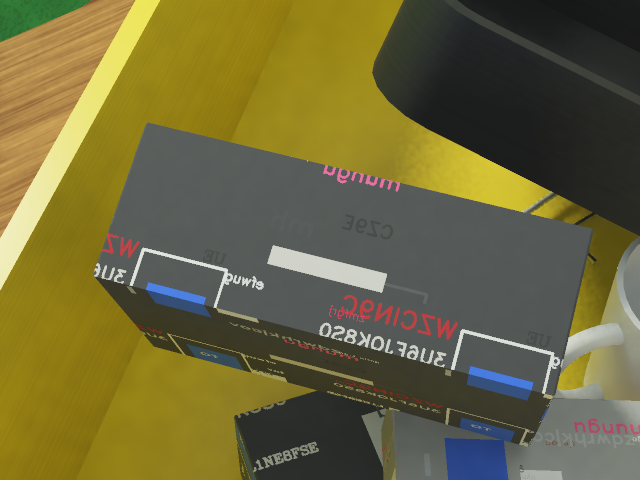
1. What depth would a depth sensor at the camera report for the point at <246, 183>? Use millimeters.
Approximately 456 millimetres.
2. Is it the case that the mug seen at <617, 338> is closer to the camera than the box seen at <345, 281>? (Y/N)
N.
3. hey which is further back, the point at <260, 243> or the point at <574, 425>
Looks like the point at <574, 425>.
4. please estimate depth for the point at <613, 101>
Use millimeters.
Roughly 519 millimetres from the viewpoint.
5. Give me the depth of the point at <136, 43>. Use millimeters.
Around 558 millimetres.
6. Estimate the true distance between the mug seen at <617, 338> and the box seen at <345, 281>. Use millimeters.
It's about 180 millimetres.
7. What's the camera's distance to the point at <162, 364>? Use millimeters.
About 653 millimetres.
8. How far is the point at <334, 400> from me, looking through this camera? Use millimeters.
About 573 millimetres from the camera.
